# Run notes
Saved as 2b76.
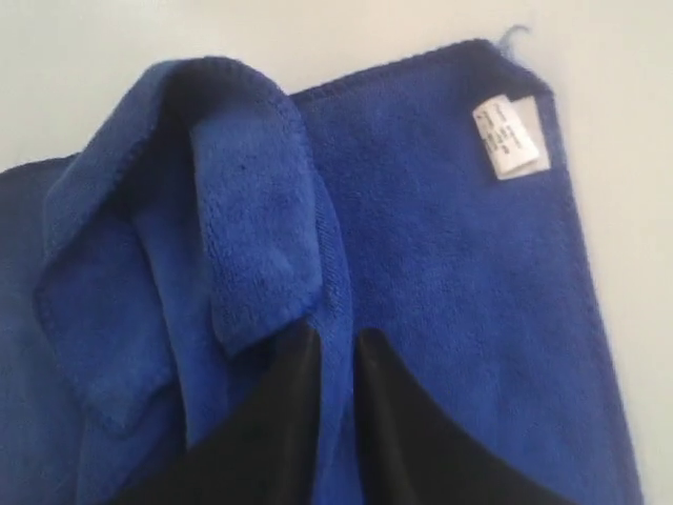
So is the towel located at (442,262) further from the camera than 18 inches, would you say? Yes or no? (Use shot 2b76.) no
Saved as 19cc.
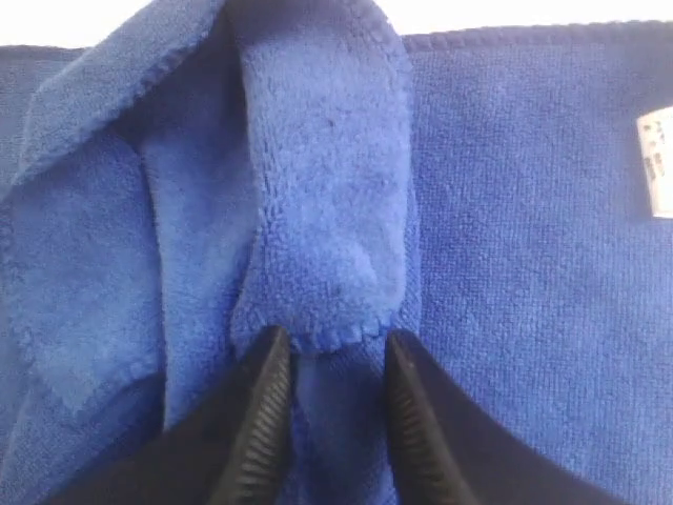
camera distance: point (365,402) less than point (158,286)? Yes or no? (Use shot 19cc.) yes
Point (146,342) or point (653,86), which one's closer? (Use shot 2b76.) point (653,86)
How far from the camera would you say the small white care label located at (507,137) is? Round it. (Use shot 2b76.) around 7 inches
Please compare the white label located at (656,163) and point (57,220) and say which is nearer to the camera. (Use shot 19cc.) the white label located at (656,163)
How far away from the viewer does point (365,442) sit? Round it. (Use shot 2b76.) around 4 inches
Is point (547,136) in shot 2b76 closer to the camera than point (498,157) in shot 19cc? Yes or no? no
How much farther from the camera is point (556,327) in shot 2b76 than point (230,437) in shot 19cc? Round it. 4 inches
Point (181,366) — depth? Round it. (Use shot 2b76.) around 8 inches
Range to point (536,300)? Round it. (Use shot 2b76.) around 7 inches
